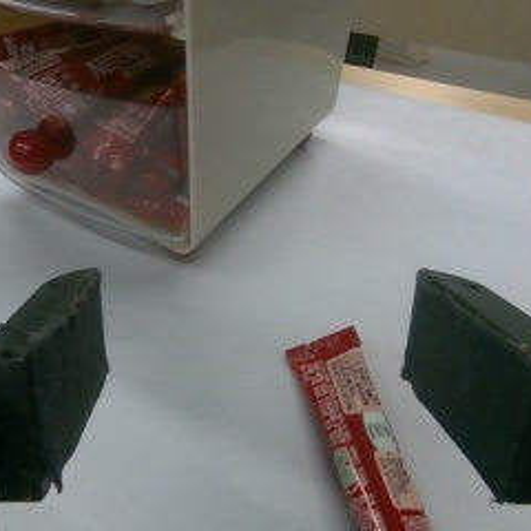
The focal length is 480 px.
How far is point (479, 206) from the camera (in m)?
0.25
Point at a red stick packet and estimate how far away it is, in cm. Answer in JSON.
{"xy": [328, 361], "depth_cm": 16.9}
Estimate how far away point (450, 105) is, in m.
0.38
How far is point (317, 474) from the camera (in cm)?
15.0
